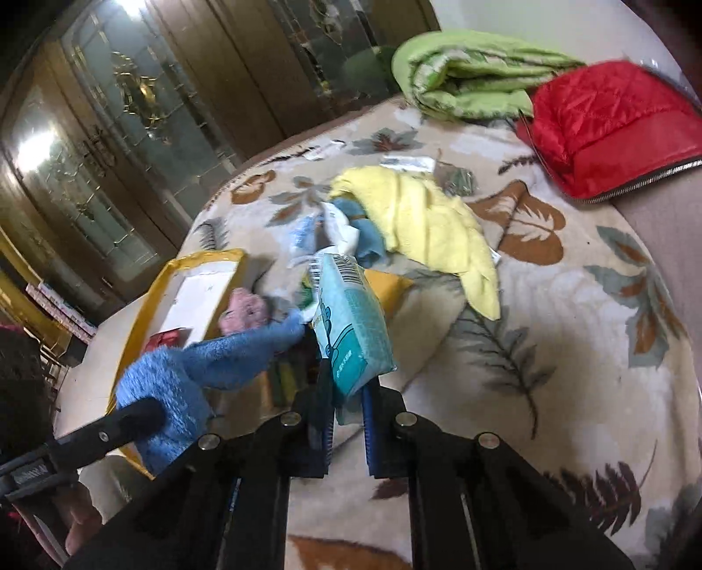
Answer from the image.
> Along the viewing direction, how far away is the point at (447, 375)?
around 19 centimeters
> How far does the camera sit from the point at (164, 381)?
around 11 centimeters
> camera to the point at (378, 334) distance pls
around 10 centimeters
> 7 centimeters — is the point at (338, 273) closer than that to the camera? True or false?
false
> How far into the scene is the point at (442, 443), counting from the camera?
around 7 centimeters
